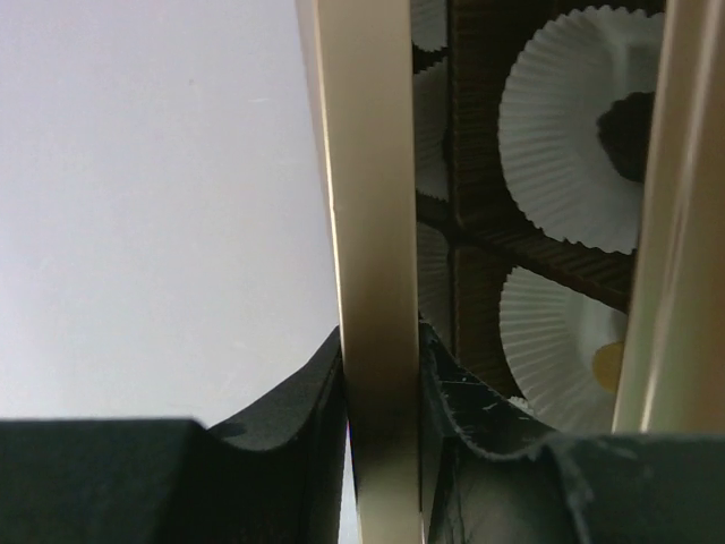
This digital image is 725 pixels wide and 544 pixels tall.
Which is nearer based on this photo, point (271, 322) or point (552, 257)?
point (552, 257)

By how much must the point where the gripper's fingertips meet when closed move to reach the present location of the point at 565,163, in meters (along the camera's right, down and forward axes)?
(0.072, -0.061, 0.037)

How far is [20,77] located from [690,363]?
0.42m

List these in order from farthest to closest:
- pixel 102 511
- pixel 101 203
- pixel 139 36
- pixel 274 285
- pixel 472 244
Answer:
pixel 274 285, pixel 101 203, pixel 139 36, pixel 472 244, pixel 102 511

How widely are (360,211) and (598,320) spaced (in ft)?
0.50

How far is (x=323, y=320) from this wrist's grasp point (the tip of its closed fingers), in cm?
36.8

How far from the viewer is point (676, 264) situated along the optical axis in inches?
4.63

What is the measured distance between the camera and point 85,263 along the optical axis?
1.328 feet

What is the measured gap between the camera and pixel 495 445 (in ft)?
0.21

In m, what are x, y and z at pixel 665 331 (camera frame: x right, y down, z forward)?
(0.079, 0.016, 0.124)

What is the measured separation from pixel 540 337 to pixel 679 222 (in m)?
0.12

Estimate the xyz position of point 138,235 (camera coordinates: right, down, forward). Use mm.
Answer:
(-185, -30, 412)

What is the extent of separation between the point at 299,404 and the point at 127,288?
38.7cm

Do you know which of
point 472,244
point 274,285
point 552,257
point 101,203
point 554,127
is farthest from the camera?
point 274,285

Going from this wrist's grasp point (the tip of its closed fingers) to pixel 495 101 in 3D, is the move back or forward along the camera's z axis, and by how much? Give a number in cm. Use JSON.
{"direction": "forward", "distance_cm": 5.1}

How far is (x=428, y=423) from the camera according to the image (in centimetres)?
10.4

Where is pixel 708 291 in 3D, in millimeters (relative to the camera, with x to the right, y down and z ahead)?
(89, 5, 121)

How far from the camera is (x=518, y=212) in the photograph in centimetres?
19.5

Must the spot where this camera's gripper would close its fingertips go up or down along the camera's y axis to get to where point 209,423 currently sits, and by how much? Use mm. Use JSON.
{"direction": "down", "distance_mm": 136}

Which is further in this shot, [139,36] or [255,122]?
[255,122]

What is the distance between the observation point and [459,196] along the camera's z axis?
209 millimetres

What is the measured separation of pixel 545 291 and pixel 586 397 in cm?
4.9

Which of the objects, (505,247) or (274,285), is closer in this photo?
(505,247)

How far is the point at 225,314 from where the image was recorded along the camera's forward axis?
18.48 inches

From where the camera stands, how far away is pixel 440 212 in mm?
222

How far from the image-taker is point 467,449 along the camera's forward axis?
0.210ft

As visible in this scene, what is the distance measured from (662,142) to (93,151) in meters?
0.39
